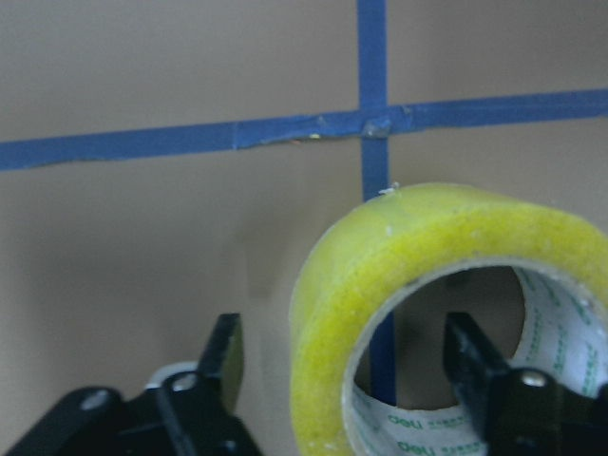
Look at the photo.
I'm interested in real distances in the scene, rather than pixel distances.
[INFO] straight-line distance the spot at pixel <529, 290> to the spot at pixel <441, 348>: 4.0 cm
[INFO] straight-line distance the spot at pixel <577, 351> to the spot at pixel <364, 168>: 9.4 cm
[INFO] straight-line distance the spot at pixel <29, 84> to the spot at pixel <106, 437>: 12.1 cm
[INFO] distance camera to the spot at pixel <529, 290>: 16.7 cm
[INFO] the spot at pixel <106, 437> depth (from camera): 9.5 cm
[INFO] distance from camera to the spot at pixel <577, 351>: 14.6 cm
